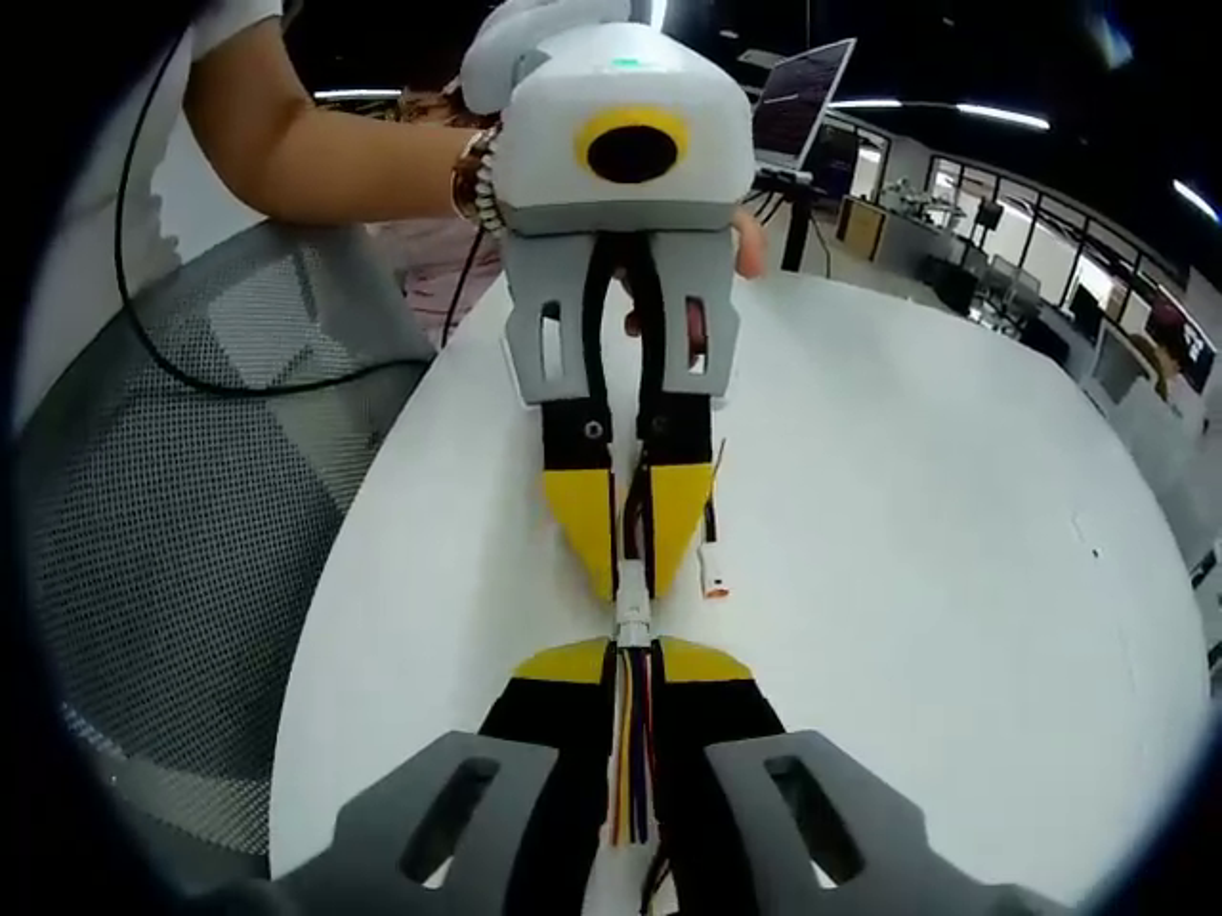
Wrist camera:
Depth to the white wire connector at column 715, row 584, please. About 16.9 centimetres
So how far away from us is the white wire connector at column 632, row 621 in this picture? About 12.9 centimetres
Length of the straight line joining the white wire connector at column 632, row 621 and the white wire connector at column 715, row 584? About 5.4 centimetres
